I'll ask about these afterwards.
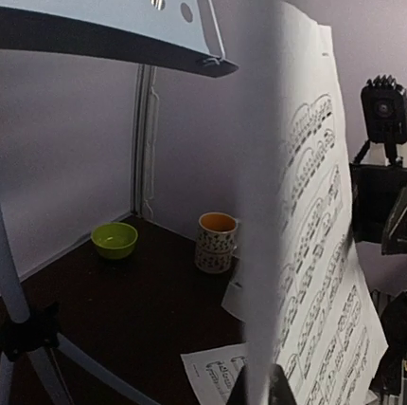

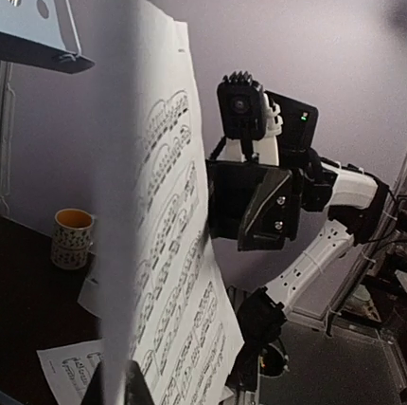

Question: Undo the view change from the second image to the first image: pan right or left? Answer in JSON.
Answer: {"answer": "right"}

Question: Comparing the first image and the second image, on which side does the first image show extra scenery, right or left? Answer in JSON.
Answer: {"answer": "left"}

